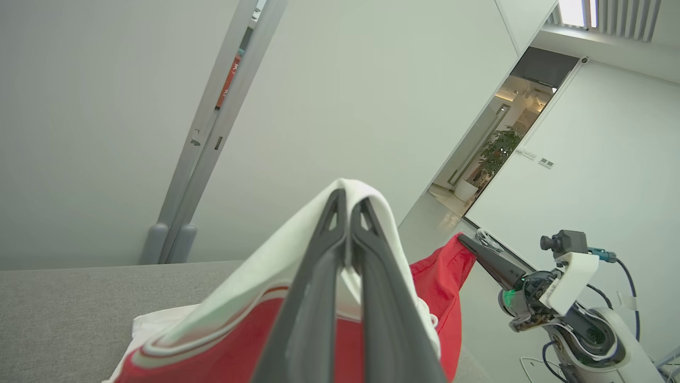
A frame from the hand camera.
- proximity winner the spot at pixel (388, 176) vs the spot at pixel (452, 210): The spot at pixel (388, 176).
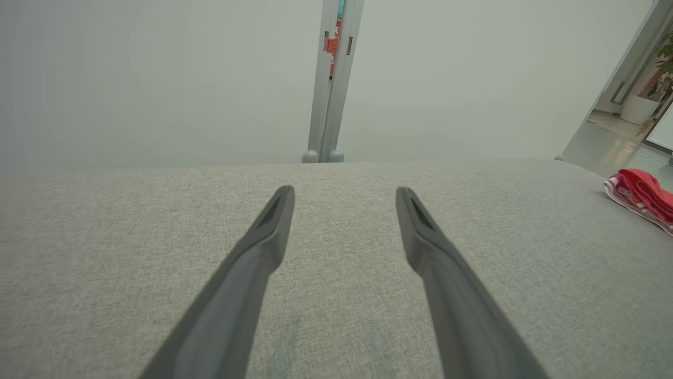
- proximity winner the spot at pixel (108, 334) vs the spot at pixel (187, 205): The spot at pixel (108, 334).
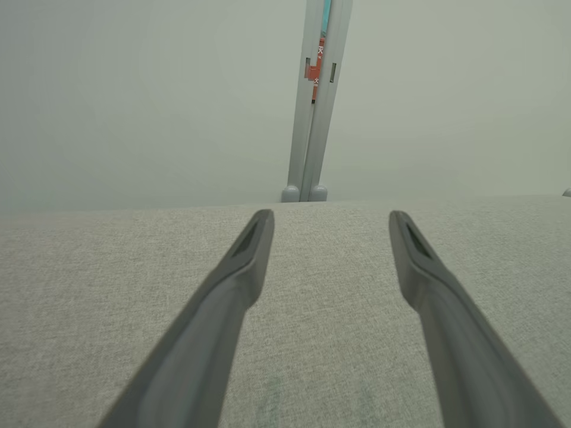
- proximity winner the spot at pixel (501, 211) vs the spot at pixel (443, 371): The spot at pixel (443, 371).
